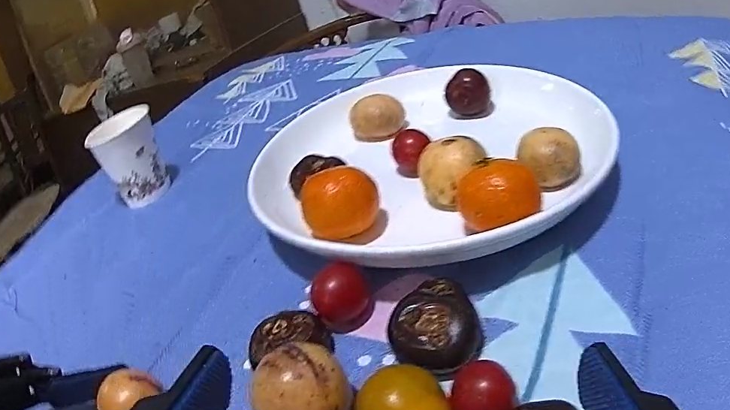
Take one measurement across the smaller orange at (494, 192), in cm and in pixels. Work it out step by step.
Real size ≈ 4.4 cm
Edges: (457, 205), (535, 179)
Size in the image = √((535 - 457)² + (205 - 179)²) = 82 px
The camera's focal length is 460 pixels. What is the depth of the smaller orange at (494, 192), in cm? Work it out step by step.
Distance = focal length · real size / size in the image = 460 · 4.4 / 82 = 24.7 cm
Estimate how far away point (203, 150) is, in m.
0.481
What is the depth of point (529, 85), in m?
0.370
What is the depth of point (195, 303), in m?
0.277
